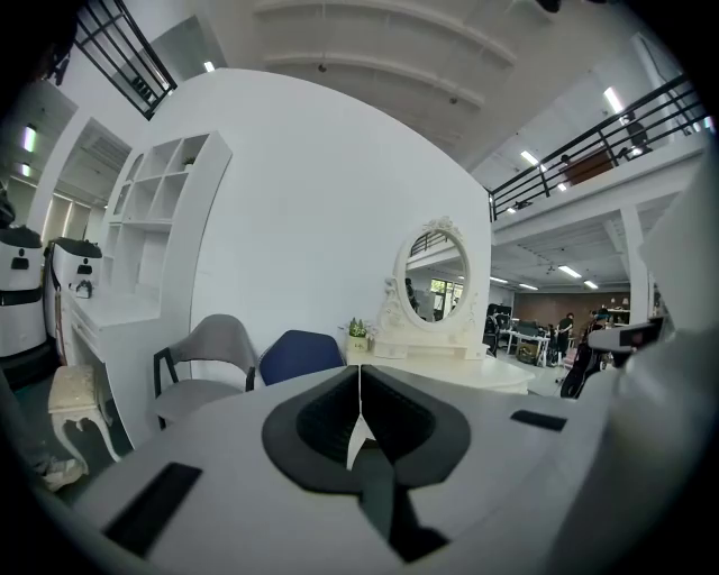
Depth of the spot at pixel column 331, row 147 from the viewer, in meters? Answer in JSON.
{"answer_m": 0.965}
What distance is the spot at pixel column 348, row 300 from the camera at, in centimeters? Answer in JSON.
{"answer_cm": 95.8}
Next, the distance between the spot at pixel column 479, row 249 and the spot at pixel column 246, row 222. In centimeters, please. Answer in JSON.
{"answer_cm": 158.3}
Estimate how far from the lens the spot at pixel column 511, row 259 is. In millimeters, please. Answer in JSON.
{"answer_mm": 3940}
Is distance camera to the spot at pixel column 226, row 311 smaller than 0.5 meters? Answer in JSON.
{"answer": false}
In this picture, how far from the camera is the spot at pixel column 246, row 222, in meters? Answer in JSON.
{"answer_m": 0.890}
